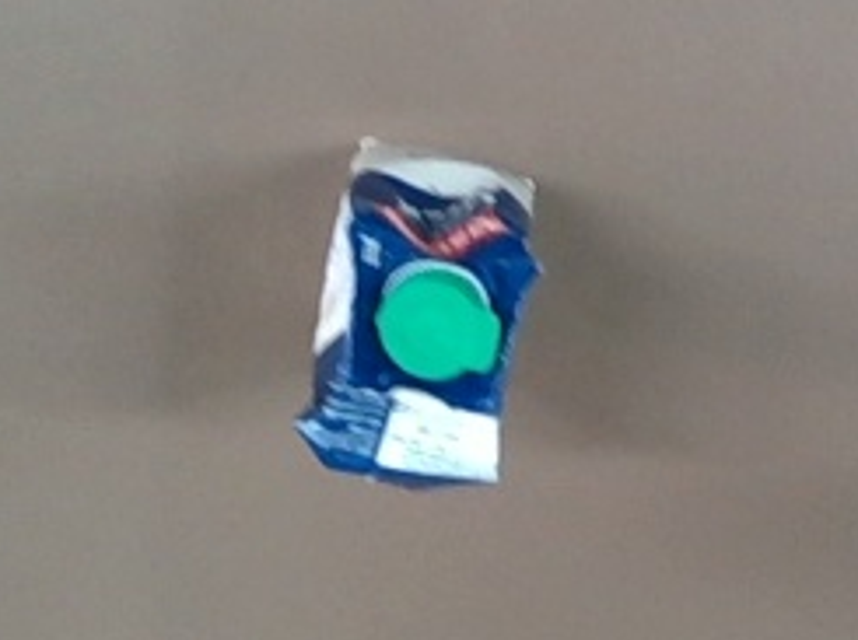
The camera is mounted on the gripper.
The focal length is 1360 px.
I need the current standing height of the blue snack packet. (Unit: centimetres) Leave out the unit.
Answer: 19.6
